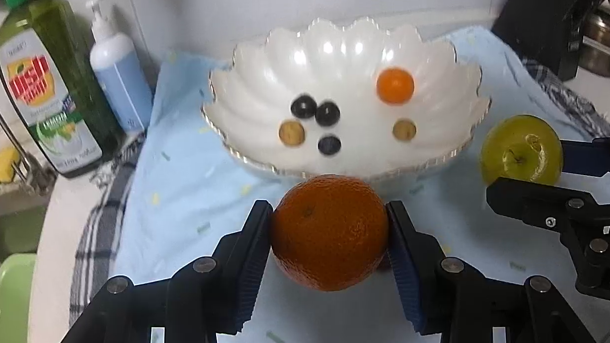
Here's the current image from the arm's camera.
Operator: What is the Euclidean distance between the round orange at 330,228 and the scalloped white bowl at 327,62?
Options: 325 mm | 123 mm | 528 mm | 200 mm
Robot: 325 mm
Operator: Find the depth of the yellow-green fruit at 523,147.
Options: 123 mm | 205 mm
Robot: 123 mm
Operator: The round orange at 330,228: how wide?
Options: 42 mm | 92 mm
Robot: 42 mm
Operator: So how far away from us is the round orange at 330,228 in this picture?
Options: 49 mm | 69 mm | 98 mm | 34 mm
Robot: 98 mm
